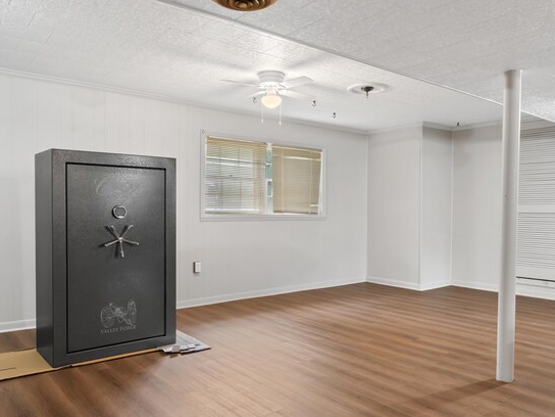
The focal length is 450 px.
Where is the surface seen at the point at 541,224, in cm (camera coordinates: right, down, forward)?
(364, 22, 609)

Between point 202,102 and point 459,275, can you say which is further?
point 459,275

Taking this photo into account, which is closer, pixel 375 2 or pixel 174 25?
pixel 375 2

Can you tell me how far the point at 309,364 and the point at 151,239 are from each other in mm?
1657

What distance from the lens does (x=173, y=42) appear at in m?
3.39

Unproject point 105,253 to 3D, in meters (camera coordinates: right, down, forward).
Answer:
(-1.36, 0.36, 3.62)

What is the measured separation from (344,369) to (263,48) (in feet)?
8.20

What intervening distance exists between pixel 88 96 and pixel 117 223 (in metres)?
1.80

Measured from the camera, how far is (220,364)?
11.3ft

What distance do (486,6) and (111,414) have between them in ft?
9.77

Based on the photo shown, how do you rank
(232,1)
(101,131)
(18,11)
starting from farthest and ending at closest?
(101,131)
(18,11)
(232,1)

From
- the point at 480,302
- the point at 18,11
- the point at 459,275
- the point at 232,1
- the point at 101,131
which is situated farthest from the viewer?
the point at 459,275

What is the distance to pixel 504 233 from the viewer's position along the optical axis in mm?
3117

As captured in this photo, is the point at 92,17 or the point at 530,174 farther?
the point at 530,174

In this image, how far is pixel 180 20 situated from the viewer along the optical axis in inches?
118

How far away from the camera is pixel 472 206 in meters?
6.80

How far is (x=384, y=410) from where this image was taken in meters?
2.62

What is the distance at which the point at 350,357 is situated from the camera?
142 inches

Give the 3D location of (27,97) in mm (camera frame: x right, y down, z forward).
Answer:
(-2408, -1065, 4396)

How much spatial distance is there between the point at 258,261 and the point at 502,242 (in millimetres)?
3509

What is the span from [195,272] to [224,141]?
170cm

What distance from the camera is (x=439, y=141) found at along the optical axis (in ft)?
22.5

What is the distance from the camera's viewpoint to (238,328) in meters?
4.45
